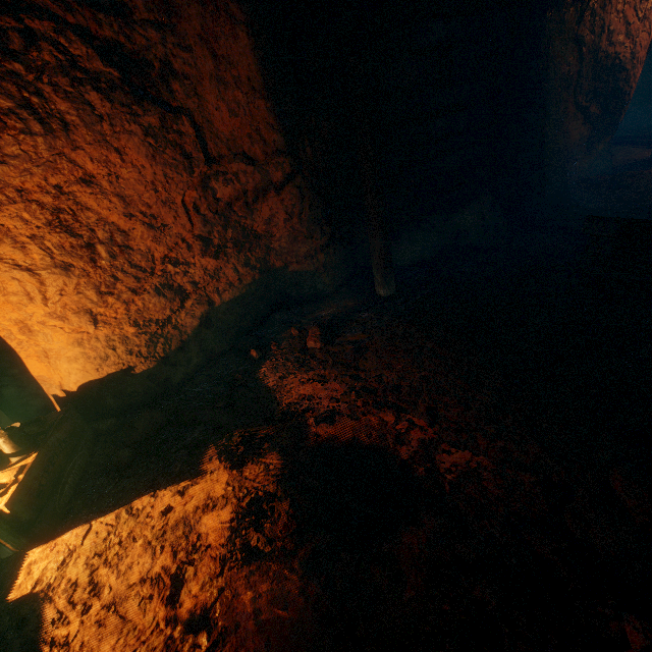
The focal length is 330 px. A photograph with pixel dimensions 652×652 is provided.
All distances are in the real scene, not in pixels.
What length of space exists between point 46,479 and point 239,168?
3.54m

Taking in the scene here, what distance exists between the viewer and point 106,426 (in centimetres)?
341

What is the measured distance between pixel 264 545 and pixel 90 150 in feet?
12.0

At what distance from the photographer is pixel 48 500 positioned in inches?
102

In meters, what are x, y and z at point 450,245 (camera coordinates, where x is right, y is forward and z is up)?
(2.14, 5.59, 1.39)

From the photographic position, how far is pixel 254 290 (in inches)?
182

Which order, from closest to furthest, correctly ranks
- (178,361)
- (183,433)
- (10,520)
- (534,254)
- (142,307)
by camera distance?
(10,520) < (183,433) < (142,307) < (178,361) < (534,254)

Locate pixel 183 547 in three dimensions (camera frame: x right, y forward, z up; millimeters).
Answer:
(-975, 2236, -1520)

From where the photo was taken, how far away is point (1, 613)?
6.92ft

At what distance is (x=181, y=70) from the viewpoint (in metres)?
3.13

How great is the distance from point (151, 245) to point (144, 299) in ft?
2.02

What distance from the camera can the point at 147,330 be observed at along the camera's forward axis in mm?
3760

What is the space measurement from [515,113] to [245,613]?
6356 millimetres

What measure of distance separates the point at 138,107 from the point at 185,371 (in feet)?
9.21

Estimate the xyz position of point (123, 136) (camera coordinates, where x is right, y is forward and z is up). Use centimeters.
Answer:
(-193, 311, 181)

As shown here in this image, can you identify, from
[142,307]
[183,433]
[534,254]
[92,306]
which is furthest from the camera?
[534,254]

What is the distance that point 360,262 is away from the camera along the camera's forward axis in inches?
219

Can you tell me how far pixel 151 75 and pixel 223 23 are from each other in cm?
81

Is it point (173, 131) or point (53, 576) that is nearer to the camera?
point (53, 576)

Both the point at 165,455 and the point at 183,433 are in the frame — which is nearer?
the point at 165,455

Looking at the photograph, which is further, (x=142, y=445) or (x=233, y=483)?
(x=142, y=445)

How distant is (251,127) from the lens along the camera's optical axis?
141 inches

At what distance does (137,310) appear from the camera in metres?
3.70
